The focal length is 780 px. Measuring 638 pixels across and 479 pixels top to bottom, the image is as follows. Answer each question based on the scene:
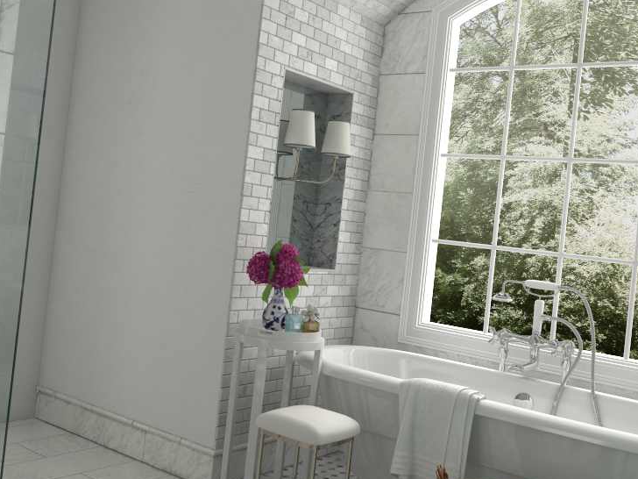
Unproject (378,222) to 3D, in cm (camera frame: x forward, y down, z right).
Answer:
(495, -11, 37)

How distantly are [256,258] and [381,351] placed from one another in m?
1.04

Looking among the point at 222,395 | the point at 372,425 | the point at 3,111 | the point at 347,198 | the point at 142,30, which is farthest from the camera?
the point at 347,198

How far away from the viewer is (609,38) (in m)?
9.20

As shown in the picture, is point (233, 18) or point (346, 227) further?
point (346, 227)

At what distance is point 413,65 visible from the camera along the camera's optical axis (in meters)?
4.86

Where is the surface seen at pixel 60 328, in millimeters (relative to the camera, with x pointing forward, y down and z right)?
(4842, 562, -1635)

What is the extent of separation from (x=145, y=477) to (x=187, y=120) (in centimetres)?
194

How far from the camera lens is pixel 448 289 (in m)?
10.2

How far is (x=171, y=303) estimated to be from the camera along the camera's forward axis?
4283mm

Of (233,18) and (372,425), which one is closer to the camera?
(372,425)

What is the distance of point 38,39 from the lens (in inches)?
119

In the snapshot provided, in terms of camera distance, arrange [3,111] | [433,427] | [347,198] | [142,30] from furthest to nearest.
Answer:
[347,198]
[142,30]
[433,427]
[3,111]

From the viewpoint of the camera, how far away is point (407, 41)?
4883mm

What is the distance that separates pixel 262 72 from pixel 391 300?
1678mm

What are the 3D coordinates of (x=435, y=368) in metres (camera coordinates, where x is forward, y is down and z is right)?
(4.37, 0.71, 0.64)

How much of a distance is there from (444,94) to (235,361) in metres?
2.07

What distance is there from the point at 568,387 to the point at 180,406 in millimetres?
2006

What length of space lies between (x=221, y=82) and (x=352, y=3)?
104 cm

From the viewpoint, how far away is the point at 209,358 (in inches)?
161

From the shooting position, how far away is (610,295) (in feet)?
29.8

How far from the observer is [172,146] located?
14.2ft
